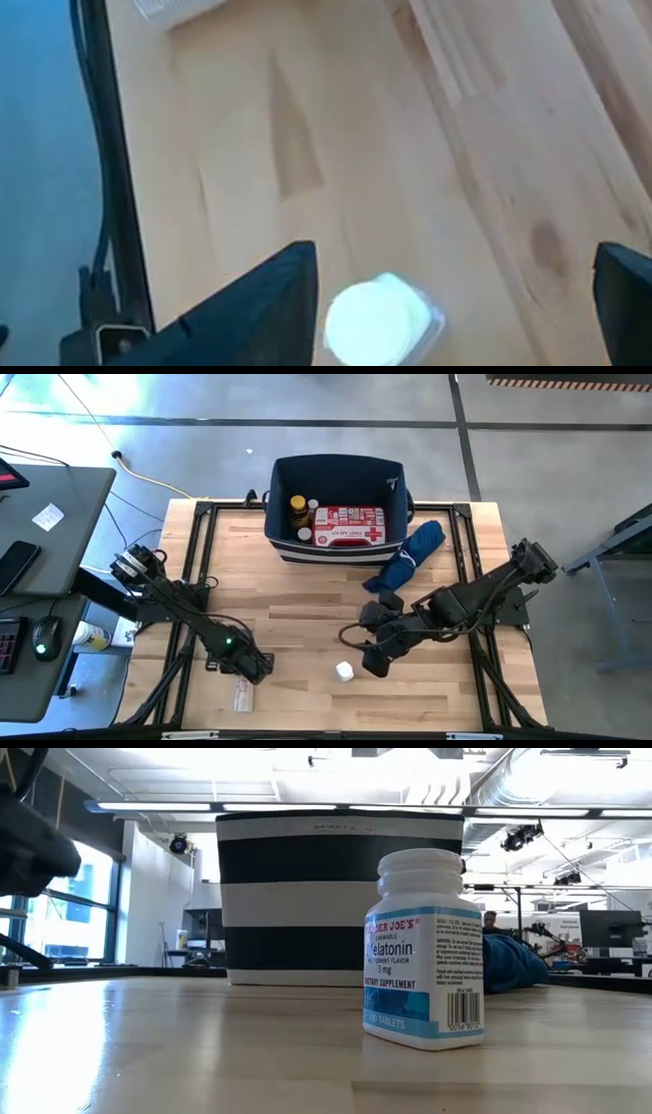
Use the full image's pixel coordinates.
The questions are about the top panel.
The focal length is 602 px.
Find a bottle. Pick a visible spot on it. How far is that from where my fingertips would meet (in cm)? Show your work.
Where the fingertips would meet: at (466, 264), depth ≈ 10.9 cm
Bottle: at (383, 328), depth ≈ 27.7 cm
Ahead = object depth - fingertip depth = 27.7 - 10.9 = 16.8 cm
Right of the fingertips ≈ -2.2 cm
Down from the fingertips ≈ 5.8 cm
Total distance = √(ahead² + right² + down²) = √(16.8² + (-2.2)² + 5.8²) = 17.9 cm
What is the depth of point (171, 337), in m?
0.070
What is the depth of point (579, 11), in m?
0.394
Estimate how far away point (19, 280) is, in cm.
141.7
